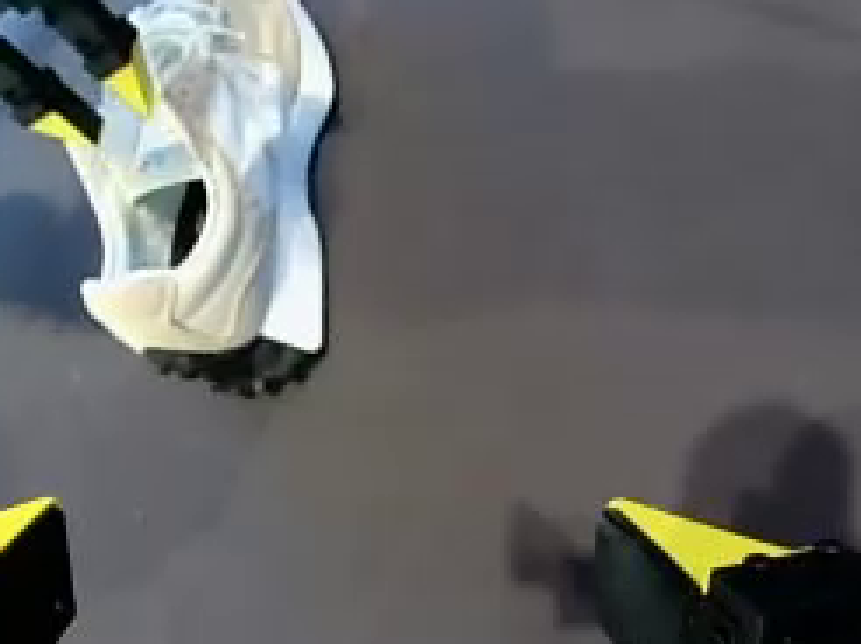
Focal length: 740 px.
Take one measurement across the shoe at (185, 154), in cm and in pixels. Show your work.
Actual size ≈ 13.4 cm
Endpoints: (71, 150), (309, 160)
Size in pixels = √((309 − 71)² + (160 − 150)²) = 238 px
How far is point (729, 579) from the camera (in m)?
0.067
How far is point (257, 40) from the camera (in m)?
0.430
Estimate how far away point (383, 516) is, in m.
0.343
